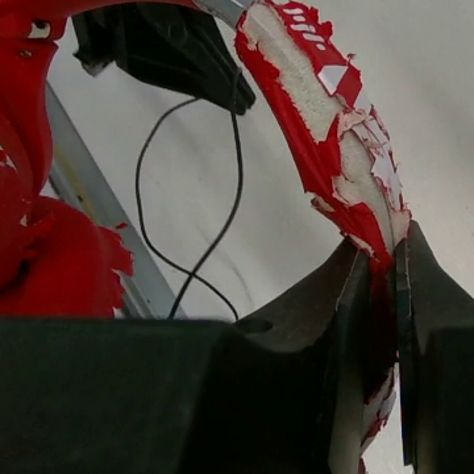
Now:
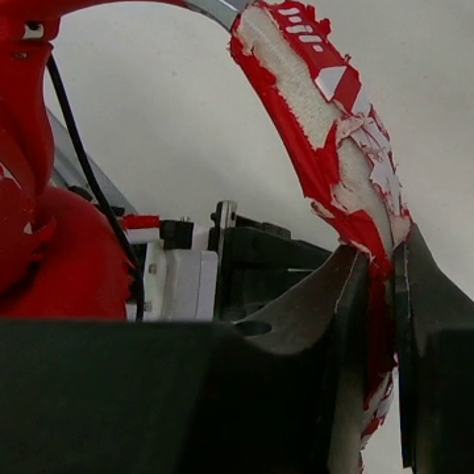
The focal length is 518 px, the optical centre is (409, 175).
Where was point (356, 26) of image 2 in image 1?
out of view
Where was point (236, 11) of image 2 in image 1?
moved
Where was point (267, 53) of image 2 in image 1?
moved
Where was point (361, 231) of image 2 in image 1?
on the gripper
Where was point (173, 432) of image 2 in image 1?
on the gripper
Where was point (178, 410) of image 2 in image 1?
on the gripper
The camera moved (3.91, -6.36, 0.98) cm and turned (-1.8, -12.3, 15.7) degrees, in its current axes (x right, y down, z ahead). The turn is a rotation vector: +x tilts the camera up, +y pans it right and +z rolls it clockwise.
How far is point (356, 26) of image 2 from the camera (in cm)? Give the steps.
In image 1: out of view, so can't triangulate
Depth ~ 50.3 cm
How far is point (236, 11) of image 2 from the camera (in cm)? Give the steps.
In image 1: it moved, so can't triangulate
Depth ~ 11.1 cm
